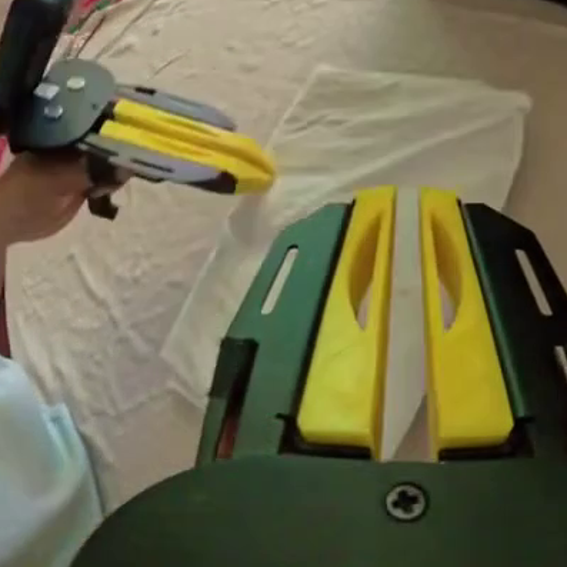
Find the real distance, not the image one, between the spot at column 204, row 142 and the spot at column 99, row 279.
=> 25.2 cm.
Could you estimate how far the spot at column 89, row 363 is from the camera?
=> 39.3 cm.
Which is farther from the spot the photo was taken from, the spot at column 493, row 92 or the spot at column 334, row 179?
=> The spot at column 334, row 179.
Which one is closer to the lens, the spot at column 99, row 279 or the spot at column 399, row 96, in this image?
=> The spot at column 399, row 96.
